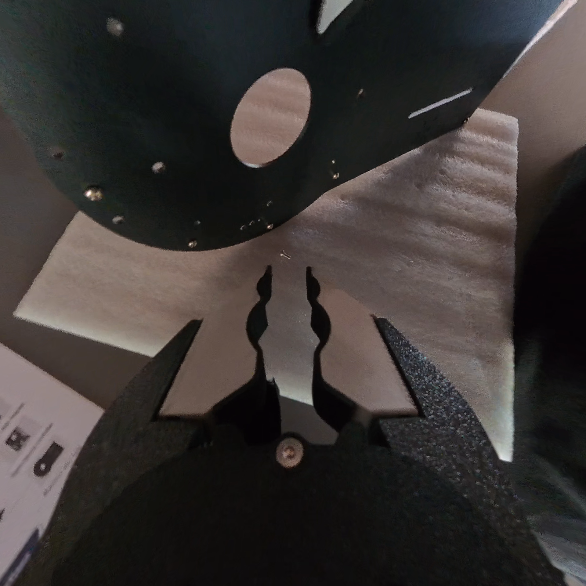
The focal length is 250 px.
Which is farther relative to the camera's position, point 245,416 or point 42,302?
point 42,302

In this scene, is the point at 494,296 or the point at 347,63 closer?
the point at 347,63

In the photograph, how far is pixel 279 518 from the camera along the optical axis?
43 mm

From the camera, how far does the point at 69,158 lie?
7.3 centimetres

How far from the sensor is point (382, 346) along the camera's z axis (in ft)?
0.270

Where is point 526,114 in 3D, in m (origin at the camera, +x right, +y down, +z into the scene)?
(0.217, -0.166, 0.228)

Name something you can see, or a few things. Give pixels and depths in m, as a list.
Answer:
- plate (158, 110): 0.075 m
- tiny silver screw (285, 255): 0.173 m
- foam sheet (396, 254): 0.178 m

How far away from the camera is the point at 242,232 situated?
15.9 cm

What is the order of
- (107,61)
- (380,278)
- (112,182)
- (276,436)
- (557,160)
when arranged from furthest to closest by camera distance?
(557,160) → (380,278) → (276,436) → (112,182) → (107,61)

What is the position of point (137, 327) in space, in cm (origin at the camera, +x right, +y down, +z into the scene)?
(-9.8, 2.2, 15.5)

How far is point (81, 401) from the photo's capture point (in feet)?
0.472

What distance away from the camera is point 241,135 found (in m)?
0.199

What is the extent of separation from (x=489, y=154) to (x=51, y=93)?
0.281m

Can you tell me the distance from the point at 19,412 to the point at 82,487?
14.9 centimetres

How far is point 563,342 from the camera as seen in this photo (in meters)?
0.145

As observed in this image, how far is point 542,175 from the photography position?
20.9 centimetres

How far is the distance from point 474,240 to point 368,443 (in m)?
0.186

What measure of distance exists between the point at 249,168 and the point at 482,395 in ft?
0.620
